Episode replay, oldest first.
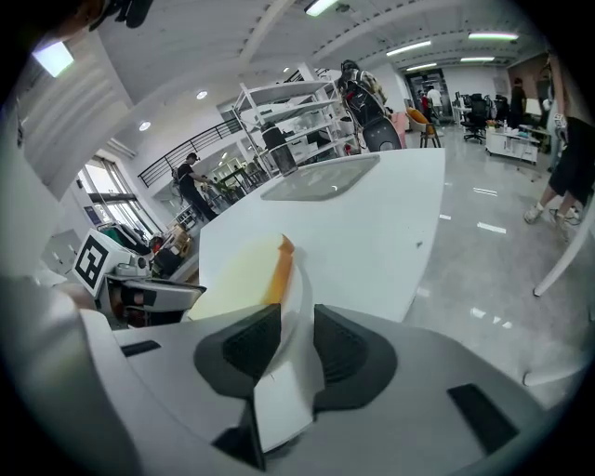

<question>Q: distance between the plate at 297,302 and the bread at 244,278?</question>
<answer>The plate at 297,302 and the bread at 244,278 are 5.6 cm apart.</answer>
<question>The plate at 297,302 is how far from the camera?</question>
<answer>From where the picture was taken, the plate at 297,302 is about 12.7 cm away.</answer>
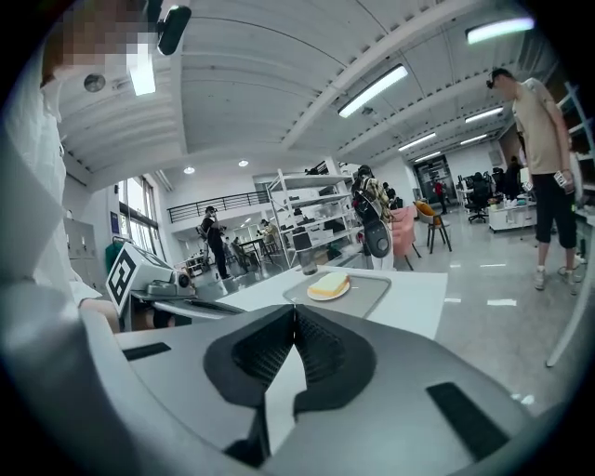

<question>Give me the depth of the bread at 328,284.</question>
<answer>From the lens, the bread at 328,284 is about 46.4 cm away.</answer>
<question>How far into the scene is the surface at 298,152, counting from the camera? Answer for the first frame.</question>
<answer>The surface at 298,152 appears at a camera distance of 196.3 cm.</answer>
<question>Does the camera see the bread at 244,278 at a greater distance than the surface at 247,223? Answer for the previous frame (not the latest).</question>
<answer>no</answer>
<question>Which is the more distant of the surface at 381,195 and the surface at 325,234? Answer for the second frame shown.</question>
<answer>Of the surface at 381,195 and the surface at 325,234, the one farther from the camera is the surface at 325,234.</answer>
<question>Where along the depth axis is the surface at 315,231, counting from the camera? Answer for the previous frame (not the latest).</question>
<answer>The camera sees the surface at 315,231 at a depth of 20.2 cm.</answer>
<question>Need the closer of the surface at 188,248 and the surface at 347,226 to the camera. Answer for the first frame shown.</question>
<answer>Between the surface at 188,248 and the surface at 347,226, the one closer to the camera is the surface at 347,226.</answer>
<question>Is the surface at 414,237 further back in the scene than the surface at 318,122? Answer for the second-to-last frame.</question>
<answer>no</answer>
